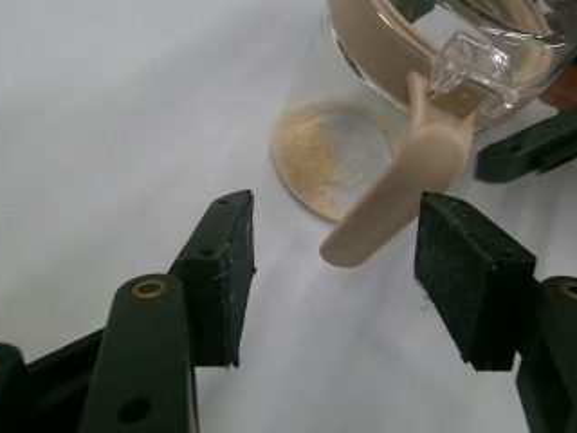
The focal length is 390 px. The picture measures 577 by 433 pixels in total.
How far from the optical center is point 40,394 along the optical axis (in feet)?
0.205

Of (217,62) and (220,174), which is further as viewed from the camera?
(217,62)

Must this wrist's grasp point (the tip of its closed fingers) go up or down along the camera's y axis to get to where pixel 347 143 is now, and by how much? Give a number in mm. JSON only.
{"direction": "up", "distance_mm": 42}

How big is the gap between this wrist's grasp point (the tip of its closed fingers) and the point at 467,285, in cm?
4.2

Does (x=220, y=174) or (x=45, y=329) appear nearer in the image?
(x=45, y=329)

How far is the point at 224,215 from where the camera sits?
94 millimetres

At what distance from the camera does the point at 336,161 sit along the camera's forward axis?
20.6cm

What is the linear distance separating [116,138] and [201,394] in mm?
114

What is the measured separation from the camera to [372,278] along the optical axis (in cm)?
18.2

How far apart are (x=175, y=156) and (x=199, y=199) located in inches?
0.95

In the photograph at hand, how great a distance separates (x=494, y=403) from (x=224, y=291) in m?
0.159

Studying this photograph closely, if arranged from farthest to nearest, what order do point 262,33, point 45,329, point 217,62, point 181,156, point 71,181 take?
1. point 262,33
2. point 217,62
3. point 181,156
4. point 71,181
5. point 45,329

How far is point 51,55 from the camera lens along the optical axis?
0.604 feet

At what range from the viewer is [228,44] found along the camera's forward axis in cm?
22.1

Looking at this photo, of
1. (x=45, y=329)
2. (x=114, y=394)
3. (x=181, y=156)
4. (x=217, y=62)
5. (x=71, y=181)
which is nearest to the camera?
(x=114, y=394)

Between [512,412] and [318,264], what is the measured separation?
111mm

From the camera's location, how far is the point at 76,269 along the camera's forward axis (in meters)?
0.146

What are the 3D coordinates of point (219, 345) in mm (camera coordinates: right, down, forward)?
(-14, 25, 77)

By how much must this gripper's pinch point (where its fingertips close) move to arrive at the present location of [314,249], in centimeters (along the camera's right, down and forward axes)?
(0.0, 1.3, 6.9)

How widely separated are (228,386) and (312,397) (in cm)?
3.3

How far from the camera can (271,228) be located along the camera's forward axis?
17.8 cm

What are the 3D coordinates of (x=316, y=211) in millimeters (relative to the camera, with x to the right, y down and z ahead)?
(14, -2, 189)

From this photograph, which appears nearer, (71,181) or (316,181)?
(71,181)

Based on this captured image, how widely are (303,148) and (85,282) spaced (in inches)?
4.59

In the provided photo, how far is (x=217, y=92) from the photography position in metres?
0.203

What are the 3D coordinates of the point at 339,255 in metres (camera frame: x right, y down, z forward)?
(0.021, 0.016, 0.157)

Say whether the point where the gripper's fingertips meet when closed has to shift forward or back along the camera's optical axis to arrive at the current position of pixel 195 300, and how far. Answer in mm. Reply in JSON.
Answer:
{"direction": "back", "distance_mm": 36}
